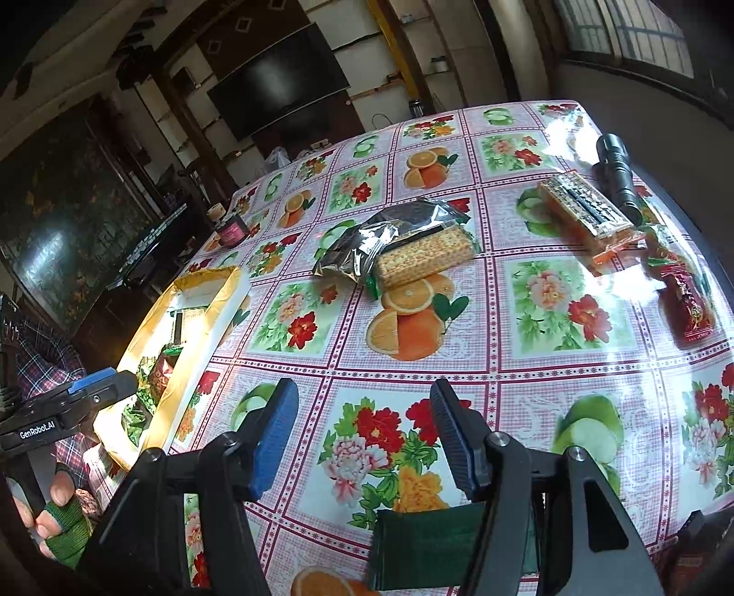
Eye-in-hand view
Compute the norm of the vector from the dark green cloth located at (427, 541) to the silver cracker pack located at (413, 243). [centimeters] 23.2 centimeters.
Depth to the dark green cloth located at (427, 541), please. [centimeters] 10.5 centimeters.
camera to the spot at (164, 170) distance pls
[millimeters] 2519 millimeters.
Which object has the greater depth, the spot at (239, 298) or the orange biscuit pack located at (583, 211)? The spot at (239, 298).
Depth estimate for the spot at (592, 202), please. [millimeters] 187 millimeters.
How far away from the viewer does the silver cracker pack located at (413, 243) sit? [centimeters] 25.2 centimeters.
